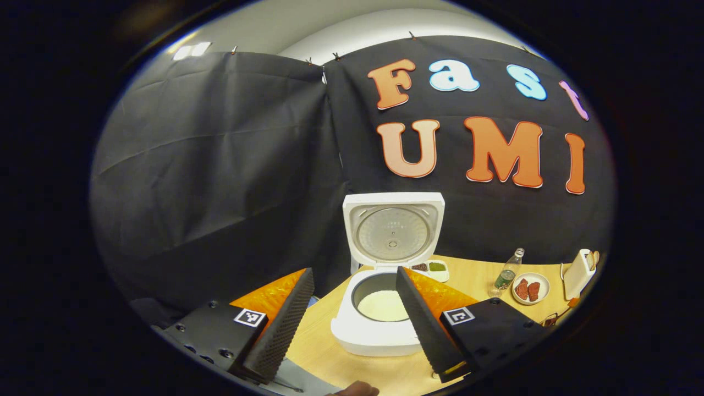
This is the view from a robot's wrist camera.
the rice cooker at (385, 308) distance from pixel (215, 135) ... 90.2 cm
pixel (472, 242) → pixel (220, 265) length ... 112.6 cm
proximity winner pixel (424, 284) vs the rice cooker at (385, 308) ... pixel (424, 284)
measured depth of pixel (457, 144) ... 59.9 cm
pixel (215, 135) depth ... 48.6 cm
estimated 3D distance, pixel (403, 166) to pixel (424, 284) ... 79.4 cm
